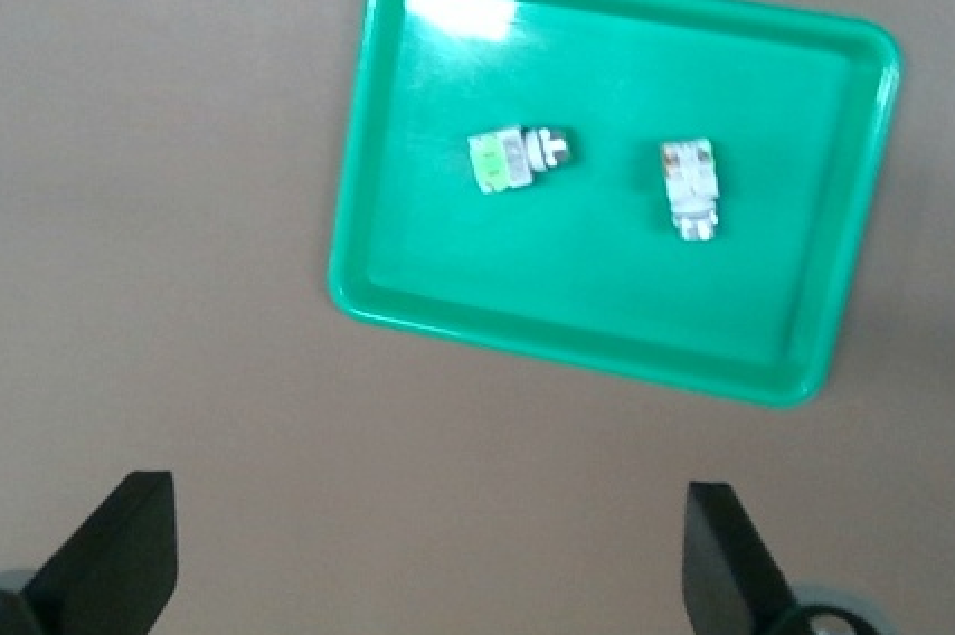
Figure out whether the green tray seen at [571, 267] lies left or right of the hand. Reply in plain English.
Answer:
To line up with the green tray, the gripper must shift right.
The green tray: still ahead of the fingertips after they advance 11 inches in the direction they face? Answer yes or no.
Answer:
Yes.
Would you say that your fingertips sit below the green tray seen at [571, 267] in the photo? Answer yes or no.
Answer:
Yes.
